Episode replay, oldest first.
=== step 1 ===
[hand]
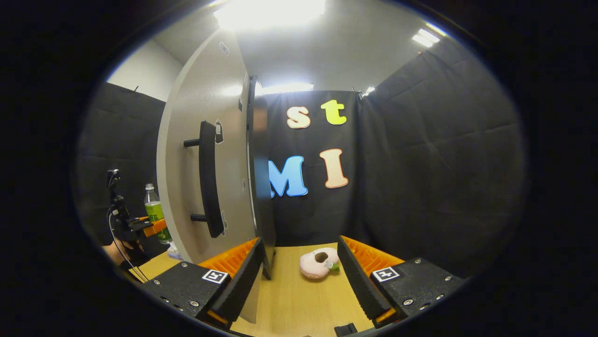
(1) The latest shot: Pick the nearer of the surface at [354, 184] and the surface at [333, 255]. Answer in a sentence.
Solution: I'd say the surface at [333, 255].
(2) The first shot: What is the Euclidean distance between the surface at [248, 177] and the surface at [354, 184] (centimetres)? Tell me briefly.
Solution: About 79.4 cm.
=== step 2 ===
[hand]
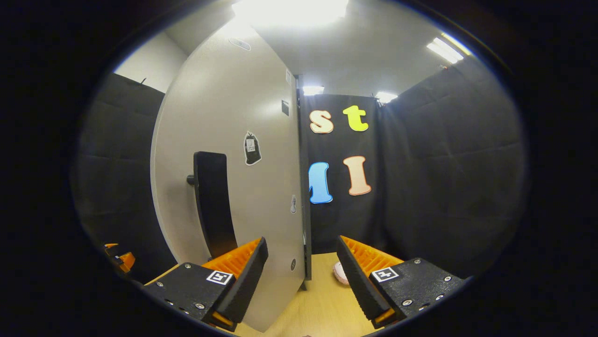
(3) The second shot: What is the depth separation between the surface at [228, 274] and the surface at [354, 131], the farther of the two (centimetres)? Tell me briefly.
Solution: 102.1 cm farther.
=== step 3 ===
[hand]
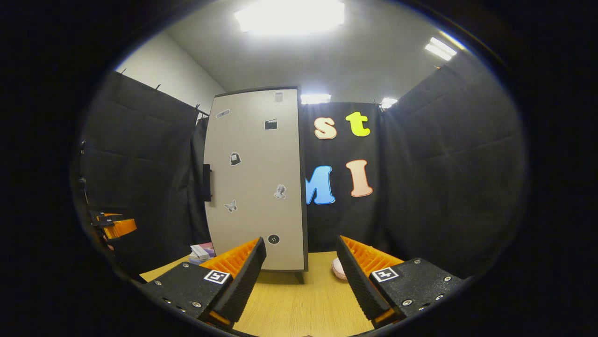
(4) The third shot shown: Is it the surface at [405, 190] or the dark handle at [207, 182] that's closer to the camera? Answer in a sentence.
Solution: The dark handle at [207, 182] sits closer.
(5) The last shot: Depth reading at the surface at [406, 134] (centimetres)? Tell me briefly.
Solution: Maybe 86.2 cm.
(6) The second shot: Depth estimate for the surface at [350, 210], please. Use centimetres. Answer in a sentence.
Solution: It's 96.3 cm away.
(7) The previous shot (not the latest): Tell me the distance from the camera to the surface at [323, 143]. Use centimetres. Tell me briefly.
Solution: Approximately 106.5 cm.
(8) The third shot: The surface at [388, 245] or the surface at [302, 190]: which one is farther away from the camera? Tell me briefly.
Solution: The surface at [388, 245], I'd say.
